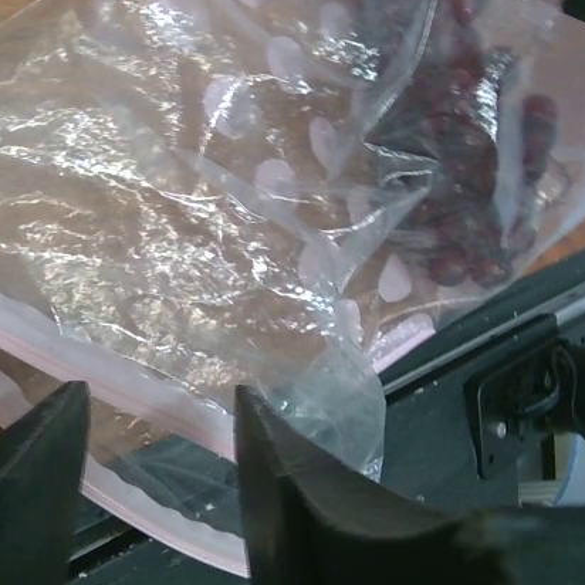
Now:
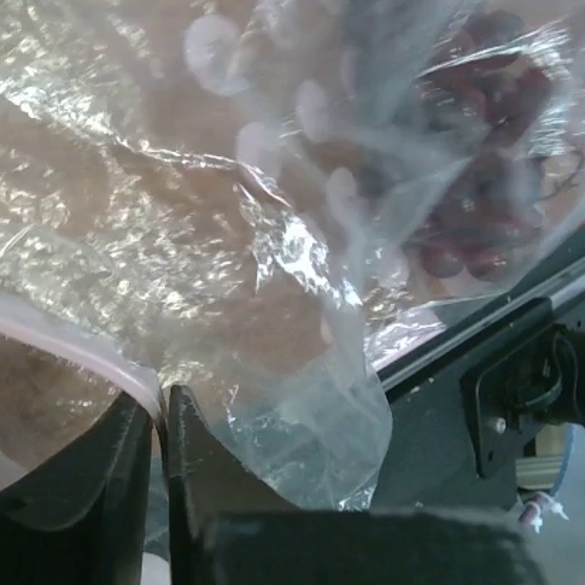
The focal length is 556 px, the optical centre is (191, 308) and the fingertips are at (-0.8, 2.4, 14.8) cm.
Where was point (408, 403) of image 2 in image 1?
[412, 403]
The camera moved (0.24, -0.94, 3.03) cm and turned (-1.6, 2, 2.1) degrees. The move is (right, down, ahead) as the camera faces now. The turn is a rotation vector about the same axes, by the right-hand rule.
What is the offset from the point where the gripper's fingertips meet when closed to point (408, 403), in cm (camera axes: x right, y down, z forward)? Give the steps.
Match in image 1: (412, 403)
Lens distortion: small
With the camera's turn undone = (412, 403) rotated by (1.6, -2, -2.1) degrees = (392, 378)
Parallax in y = 378 - 403 = -25 px
Pixels from centre = 378 - 308 = 70 px
Depth = (focal length * move down - pixels from centre * move ahead) / parallax = (556 * (-0.94) - 70 * 3.03) / (-25) = (-522.64 - 212.1) / (-25) = -734.74 / (-25) = 29.4 cm
Right of the camera = (x - centre x) * depth / focal length = (408 - 191) * 29.4 / 556 = 11.5 cm
Down from the camera = (y - centre y) * depth / focal length = (403 - 308) * 29.4 / 556 = 5.0 cm
From the fingertips = (right, down, depth) - fingertips = (11.5, 5.0, 29.4) - (-0.8, 2.4, 14.8) = (12.3, 2.6, 14.6) cm
Is that point where the fingertips would close? no
